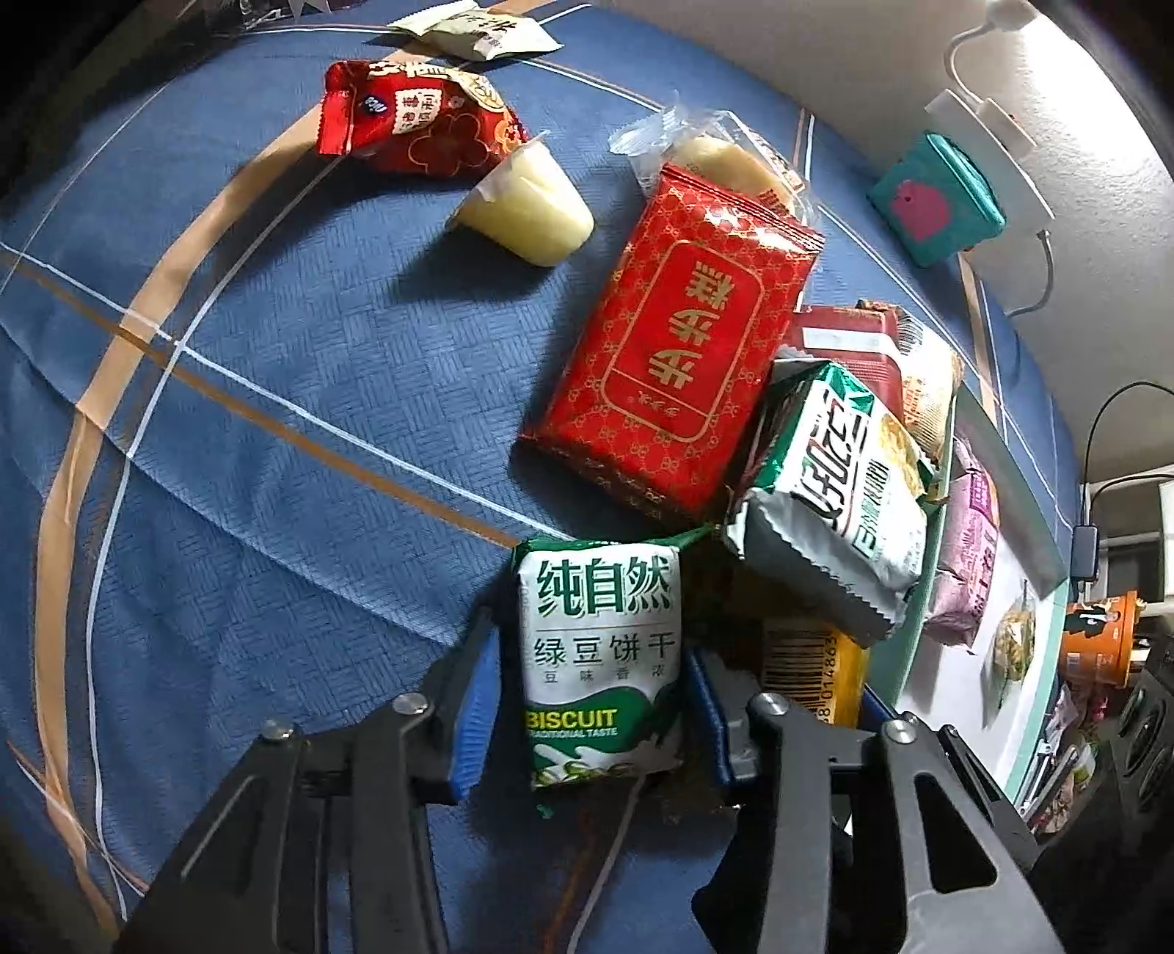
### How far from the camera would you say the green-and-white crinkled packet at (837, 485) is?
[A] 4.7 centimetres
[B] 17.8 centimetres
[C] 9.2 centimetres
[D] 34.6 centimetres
[C] 9.2 centimetres

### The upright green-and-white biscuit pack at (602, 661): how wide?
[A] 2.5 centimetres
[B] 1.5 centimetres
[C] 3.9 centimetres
[C] 3.9 centimetres

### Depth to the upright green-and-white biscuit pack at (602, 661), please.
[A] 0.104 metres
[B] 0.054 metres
[A] 0.104 metres

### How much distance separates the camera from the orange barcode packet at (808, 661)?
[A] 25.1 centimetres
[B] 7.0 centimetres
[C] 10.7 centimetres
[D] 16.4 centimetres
[C] 10.7 centimetres

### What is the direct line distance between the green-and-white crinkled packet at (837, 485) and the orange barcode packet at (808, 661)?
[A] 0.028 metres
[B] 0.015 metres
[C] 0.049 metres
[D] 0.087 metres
[C] 0.049 metres

